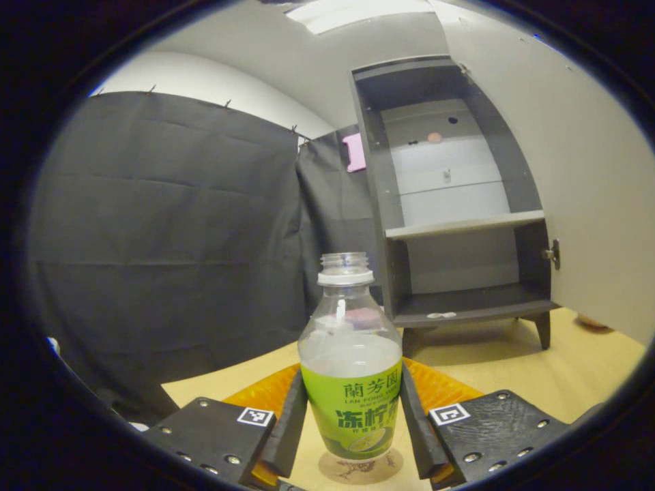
A string stretched from the point at 376,278 to the point at 295,138 would measure 1281 mm.
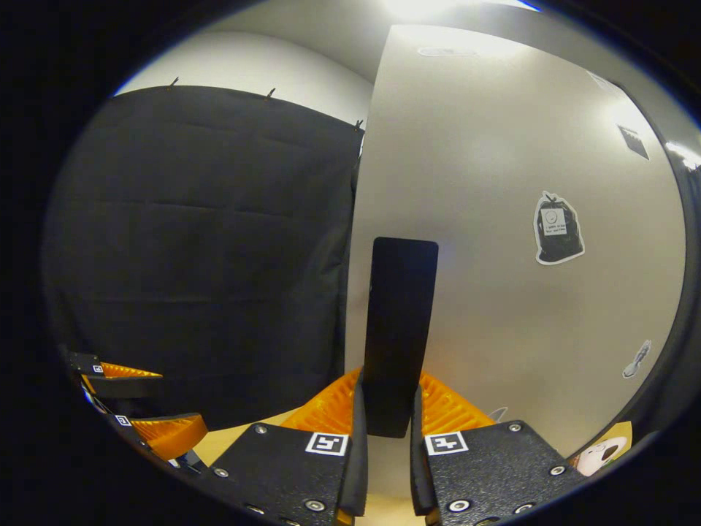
A string stretched from the cabinet door at 503,241 to the point at 194,239 would measure 721 mm.
